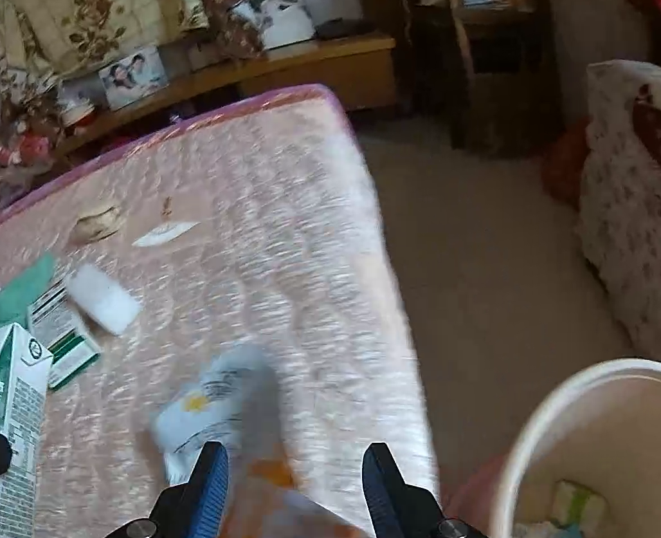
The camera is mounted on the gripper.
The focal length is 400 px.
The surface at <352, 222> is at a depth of 12.3 inches.
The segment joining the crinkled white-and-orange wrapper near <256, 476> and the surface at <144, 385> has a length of 4.1 inches.
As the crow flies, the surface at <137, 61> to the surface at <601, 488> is 70.6 inches.
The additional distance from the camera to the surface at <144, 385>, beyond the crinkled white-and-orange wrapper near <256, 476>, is 2.3 inches.
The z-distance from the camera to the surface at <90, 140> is 49.6 inches.
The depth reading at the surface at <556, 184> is 40.0 inches.
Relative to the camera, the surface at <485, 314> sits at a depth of 31.0 inches.
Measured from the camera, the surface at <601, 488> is 13.6 inches away.
